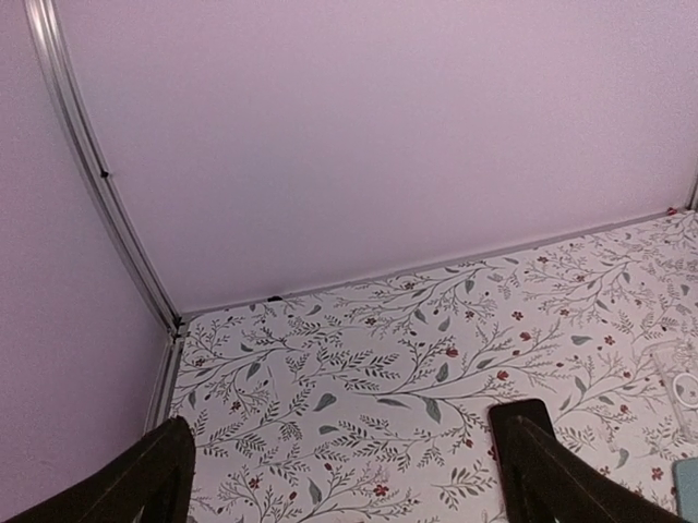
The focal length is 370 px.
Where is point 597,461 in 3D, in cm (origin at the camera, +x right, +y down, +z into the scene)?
(27.0, 22.0, 29.4)

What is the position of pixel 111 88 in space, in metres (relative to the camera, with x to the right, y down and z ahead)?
(-0.315, -0.226, 0.399)

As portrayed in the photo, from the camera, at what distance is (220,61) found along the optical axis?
16.15 inches

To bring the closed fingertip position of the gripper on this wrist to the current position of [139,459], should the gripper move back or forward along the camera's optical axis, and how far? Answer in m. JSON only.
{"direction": "back", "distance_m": 0.026}

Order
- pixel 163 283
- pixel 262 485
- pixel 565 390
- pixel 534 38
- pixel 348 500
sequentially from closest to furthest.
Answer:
1. pixel 348 500
2. pixel 262 485
3. pixel 565 390
4. pixel 534 38
5. pixel 163 283

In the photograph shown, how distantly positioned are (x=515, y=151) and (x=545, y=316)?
257 millimetres

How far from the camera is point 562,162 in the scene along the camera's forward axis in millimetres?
548

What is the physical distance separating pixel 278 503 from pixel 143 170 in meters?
0.47

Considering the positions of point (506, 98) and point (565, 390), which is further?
point (506, 98)

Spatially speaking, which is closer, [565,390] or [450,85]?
[565,390]

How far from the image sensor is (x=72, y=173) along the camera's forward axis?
41.2 centimetres

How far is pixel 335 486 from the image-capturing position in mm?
340

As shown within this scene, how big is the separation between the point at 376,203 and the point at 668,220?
64.8cm

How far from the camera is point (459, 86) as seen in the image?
46.6 centimetres

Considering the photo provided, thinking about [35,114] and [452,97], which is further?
[452,97]

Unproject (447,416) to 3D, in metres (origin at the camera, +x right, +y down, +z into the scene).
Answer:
(0.116, 0.183, 0.387)

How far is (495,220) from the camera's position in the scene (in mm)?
595

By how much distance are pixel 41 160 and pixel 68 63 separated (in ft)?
0.47

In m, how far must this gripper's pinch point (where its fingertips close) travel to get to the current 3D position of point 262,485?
0.34

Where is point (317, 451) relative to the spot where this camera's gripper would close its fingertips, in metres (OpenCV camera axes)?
(-0.031, 0.166, 0.282)

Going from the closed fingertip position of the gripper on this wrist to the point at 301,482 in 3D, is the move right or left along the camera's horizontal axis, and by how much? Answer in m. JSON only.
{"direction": "left", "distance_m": 0.047}

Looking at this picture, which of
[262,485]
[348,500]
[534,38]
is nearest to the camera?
[348,500]

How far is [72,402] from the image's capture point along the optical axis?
33.3 cm

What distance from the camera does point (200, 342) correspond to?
54.2cm

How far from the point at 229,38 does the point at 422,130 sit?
289mm

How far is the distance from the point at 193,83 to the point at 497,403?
1.789 ft

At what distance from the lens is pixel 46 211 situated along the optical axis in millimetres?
351
